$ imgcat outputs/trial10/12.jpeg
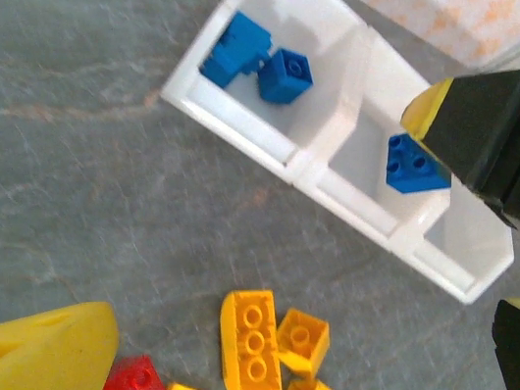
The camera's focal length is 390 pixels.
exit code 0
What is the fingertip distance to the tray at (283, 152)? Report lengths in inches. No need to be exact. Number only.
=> 8
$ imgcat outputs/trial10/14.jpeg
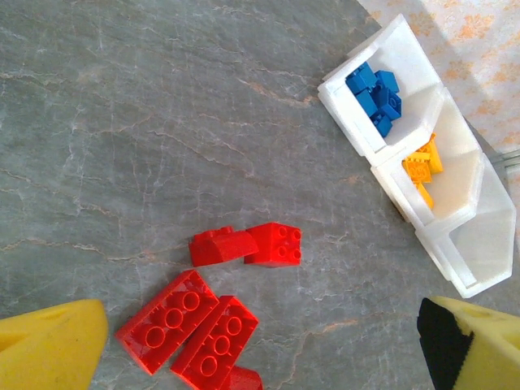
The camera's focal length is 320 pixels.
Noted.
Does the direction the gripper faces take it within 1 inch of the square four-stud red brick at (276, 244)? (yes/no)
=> No
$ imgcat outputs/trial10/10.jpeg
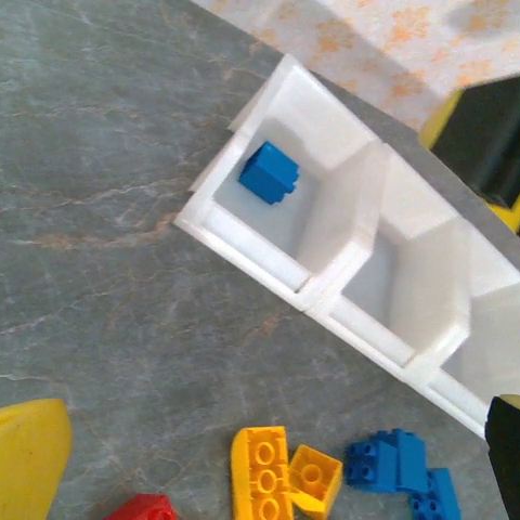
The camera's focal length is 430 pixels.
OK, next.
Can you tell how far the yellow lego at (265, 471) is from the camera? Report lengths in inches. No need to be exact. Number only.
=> 10
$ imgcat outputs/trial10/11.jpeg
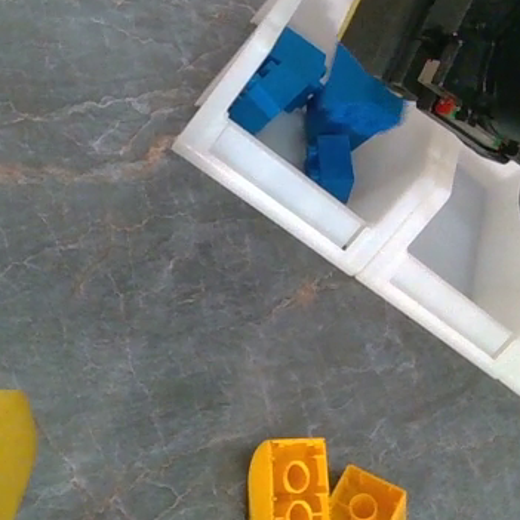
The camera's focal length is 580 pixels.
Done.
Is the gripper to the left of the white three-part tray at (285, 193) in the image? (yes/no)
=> No
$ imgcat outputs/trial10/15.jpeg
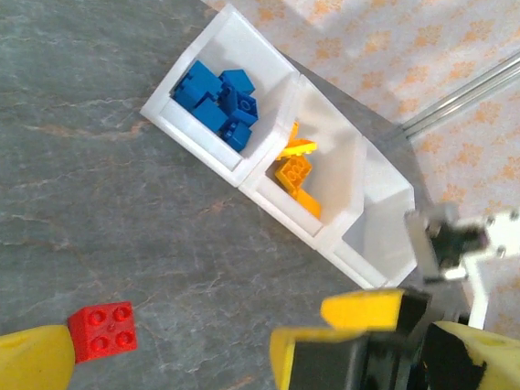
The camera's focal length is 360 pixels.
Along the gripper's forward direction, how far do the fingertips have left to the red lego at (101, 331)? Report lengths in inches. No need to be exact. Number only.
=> 4
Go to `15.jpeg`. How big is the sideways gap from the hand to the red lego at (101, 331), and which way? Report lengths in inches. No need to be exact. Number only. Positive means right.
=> -4
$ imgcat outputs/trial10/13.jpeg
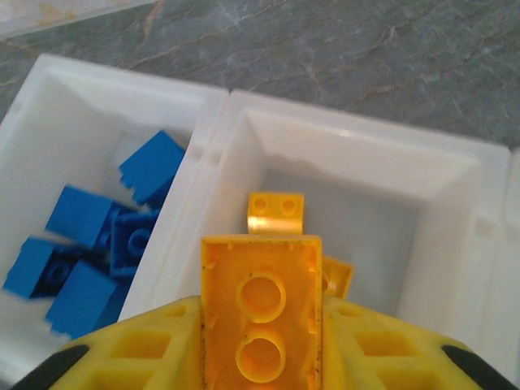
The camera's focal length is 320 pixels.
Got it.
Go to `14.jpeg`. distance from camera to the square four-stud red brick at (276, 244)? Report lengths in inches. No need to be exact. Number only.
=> 10
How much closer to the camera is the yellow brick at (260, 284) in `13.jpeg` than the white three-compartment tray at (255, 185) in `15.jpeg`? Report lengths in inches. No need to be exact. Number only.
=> 11
